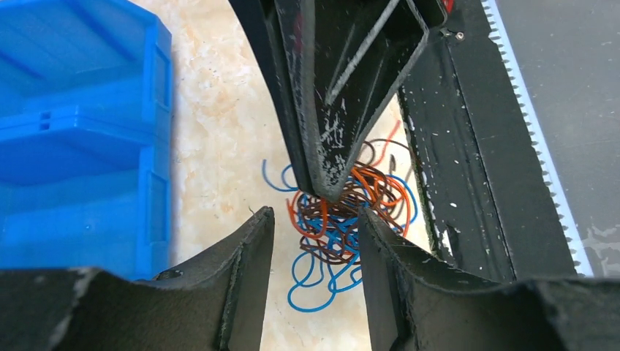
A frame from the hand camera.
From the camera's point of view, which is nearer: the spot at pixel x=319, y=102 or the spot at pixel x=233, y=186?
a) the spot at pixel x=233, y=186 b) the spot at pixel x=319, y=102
b) the spot at pixel x=319, y=102
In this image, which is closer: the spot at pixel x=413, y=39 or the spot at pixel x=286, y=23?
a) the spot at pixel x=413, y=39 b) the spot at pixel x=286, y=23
b) the spot at pixel x=286, y=23
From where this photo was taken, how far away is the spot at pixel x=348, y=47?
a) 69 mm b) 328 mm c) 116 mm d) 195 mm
c) 116 mm
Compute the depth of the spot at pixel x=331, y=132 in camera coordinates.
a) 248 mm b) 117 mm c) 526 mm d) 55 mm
b) 117 mm
